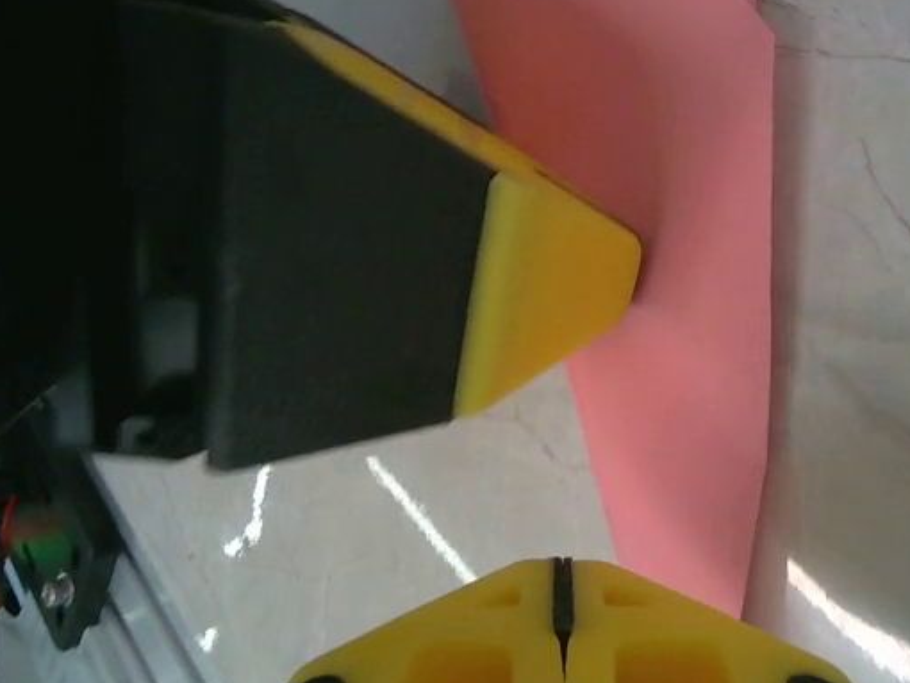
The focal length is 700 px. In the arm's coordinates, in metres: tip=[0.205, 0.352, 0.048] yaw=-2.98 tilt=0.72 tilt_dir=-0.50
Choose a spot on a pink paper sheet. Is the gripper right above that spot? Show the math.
Pink paper sheet: at (620, 40)
Where the gripper would land: (684, 526)
Offset right in the image ≈ -0.010 m
Offset up in the image ≈ 0.086 m
Image right, in the arm's axes = (cos(yaw), sin(yaw)) = (cos(-2.98), sin(-2.98)) = (-0.987, -0.161)
Image up, in the arm's axes = (-sin(yaw), cos(yaw)) = (0.161, -0.987)
Move = offset right × image right + offset up × image up = -0.010 × (-0.987, -0.161) + 0.086 × (0.161, -0.987) = (0.024, -0.083) m
Target = tip + move = (0.205, 0.352) + (0.024, -0.083) = (0.229, 0.269) m
Distance to move = √(0.024² + (-0.083)²) = 0.086 m
Lined up (within 0.02 m)? 0.086 ≥ 0.02, so no
